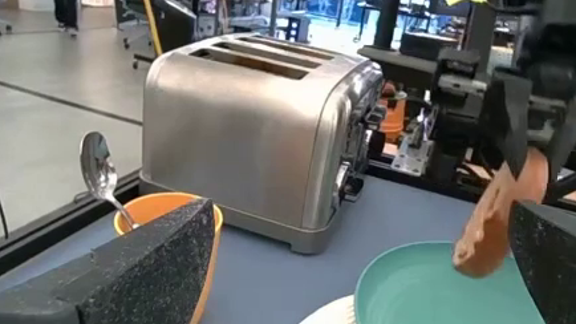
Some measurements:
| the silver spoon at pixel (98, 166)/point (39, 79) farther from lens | Point (39, 79). |
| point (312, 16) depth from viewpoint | 14.5ft. |
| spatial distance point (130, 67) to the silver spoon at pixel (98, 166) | 14.9ft. |
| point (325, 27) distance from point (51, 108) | 8.6ft. |
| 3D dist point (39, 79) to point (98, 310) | 14.1ft. |
